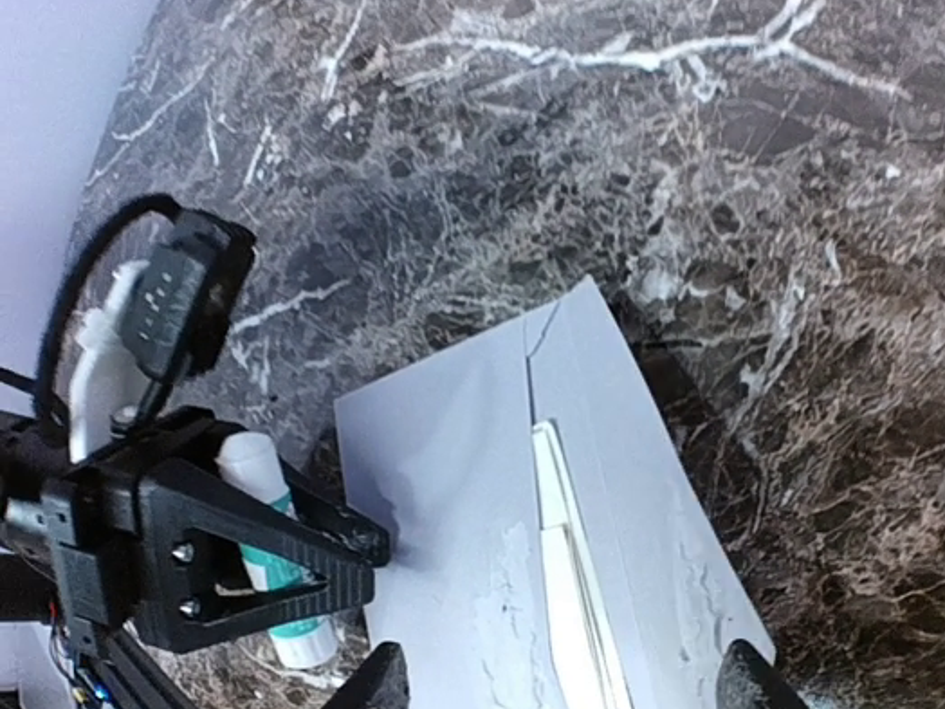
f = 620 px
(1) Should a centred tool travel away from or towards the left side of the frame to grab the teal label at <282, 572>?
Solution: towards
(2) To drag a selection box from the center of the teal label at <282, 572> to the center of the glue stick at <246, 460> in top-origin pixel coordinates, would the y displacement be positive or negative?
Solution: negative
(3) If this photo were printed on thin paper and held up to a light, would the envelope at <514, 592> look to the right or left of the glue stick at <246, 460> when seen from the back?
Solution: left
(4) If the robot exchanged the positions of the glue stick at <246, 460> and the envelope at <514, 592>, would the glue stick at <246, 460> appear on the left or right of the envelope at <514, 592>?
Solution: right
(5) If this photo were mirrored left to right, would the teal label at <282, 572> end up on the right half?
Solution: yes
